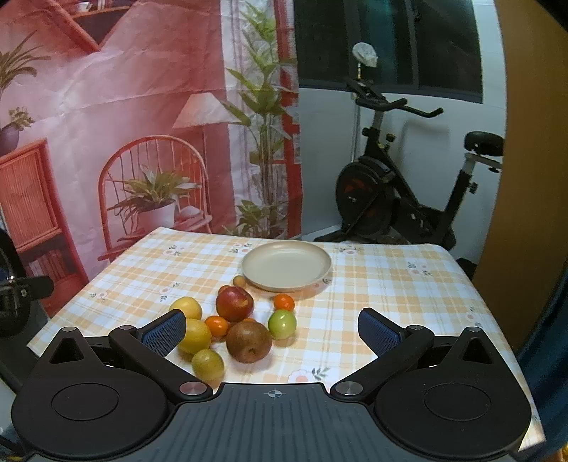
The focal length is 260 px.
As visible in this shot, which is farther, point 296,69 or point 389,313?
point 296,69

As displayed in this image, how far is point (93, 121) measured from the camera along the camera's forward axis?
23.68 inches

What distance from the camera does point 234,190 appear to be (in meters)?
1.051

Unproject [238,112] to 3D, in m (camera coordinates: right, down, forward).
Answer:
(-0.127, -0.523, 0.926)

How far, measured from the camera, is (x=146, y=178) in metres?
0.791

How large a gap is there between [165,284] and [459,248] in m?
1.505

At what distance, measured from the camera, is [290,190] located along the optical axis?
1.236 m

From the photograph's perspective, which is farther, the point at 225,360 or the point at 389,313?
the point at 389,313

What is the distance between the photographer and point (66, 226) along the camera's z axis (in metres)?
0.648

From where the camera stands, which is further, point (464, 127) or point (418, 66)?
point (418, 66)

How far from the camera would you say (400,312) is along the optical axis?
1.426 feet

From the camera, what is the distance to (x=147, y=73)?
64.5 centimetres

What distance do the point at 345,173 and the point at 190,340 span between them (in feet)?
4.798

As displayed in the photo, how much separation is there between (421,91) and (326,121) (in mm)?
683

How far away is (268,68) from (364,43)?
3.521ft

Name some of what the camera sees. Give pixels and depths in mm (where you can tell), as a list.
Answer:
- yellow-green fruit (208, 364): 332 mm
- red apple (234, 303): 423 mm
- brown pear (249, 342): 355 mm
- beige plate (319, 273)
- green fruit (282, 323): 395 mm

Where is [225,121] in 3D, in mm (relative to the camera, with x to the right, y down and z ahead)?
(-173, -476, 907)

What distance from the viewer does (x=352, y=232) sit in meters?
1.679
